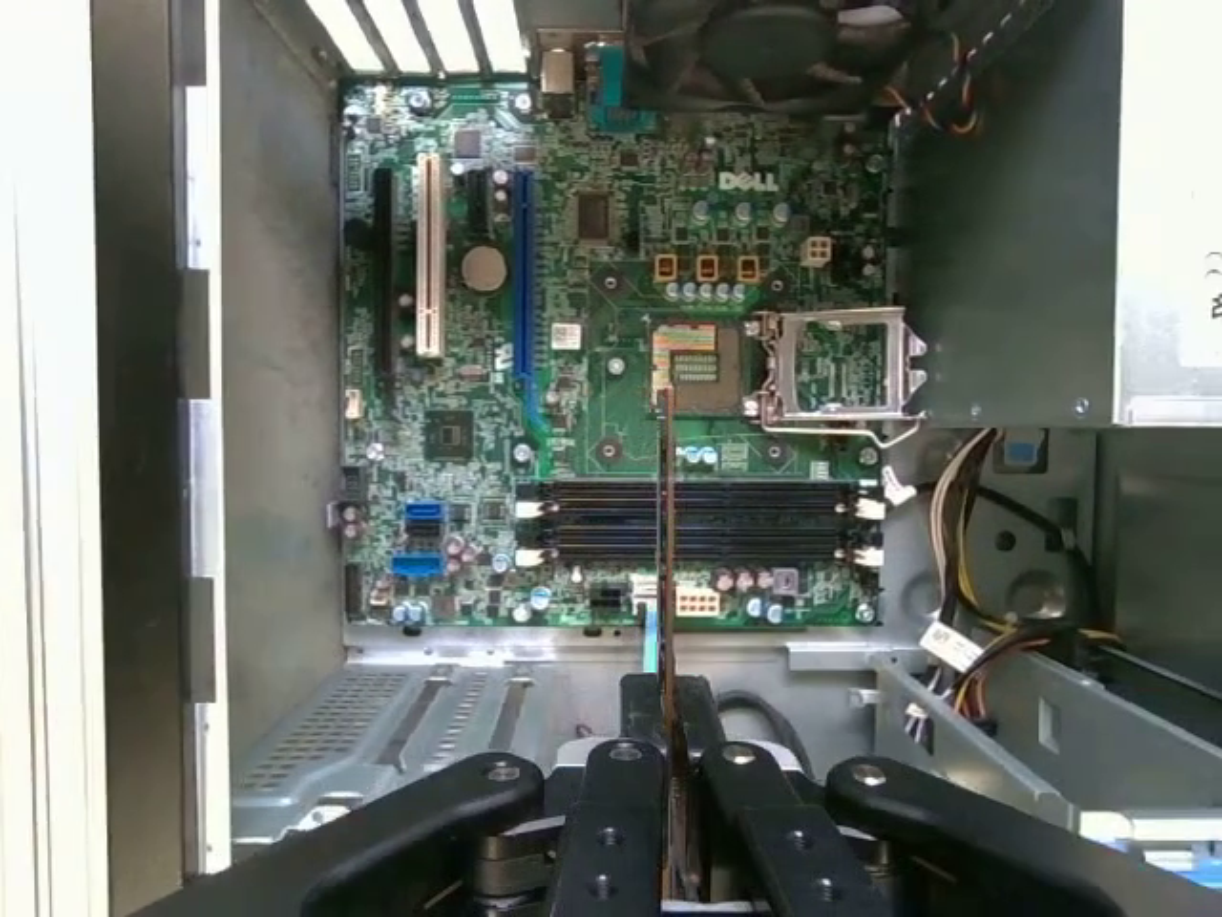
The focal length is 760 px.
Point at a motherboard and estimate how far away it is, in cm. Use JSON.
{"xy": [562, 256], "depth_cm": 33.9}
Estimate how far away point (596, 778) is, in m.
0.11
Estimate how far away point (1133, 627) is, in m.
0.33
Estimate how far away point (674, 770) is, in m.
0.13
